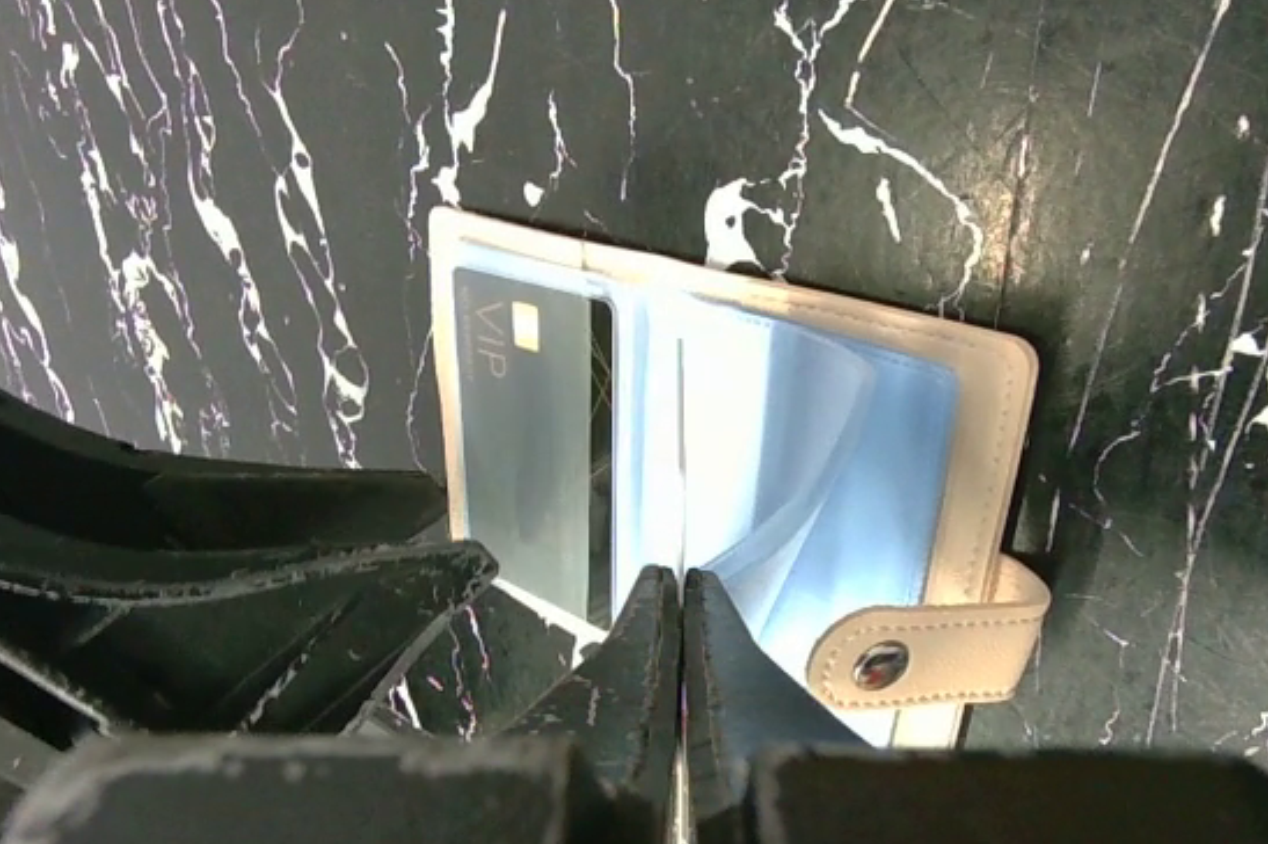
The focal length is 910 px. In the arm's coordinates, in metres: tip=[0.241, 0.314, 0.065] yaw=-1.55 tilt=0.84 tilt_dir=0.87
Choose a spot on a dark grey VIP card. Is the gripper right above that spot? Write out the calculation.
Dark grey VIP card: pixel (534, 342)
Spot straight below the gripper: (830, 513)
Offset right in the picture ≈ -0.084 m
Offset up in the picture ≈ 0.025 m
Picture right, in the arm's axes = (cos(yaw), sin(yaw)) = (cos(-1.55), sin(-1.55)) = (0.021, -1.000)
Picture up, in the arm's axes = (-sin(yaw), cos(yaw)) = (1.000, 0.021)
Move = offset right × picture right + offset up × picture up = -0.084 × (0.021, -1.000) + 0.025 × (1.000, 0.021) = (0.023, 0.085) m
Target = tip + move = (0.241, 0.314) + (0.023, 0.085) = (0.264, 0.399) m
Length of the move = √(0.023² + 0.085²) = 0.088 m
Lined up (within 0.02 m)? 0.088 ≥ 0.02, so no
